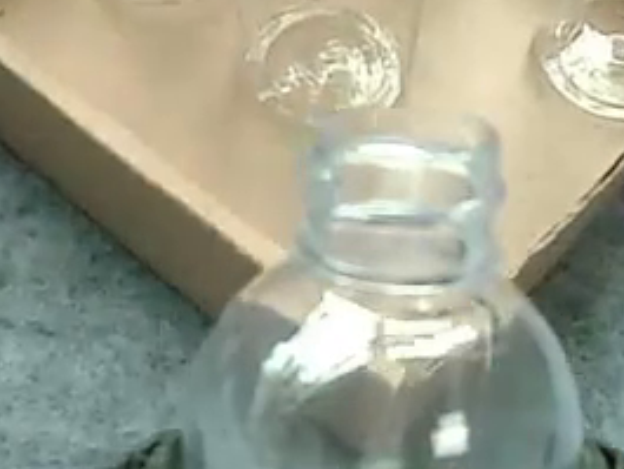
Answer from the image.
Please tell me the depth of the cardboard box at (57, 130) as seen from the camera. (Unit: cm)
Looks like 20.5 cm.
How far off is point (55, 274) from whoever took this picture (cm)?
I'd say 22.5 cm.
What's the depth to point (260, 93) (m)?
0.250 m, roughly.
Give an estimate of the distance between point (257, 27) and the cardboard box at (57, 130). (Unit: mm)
Around 72 mm.
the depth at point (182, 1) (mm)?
Roughly 263 mm from the viewpoint.
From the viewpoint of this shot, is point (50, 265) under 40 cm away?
Yes
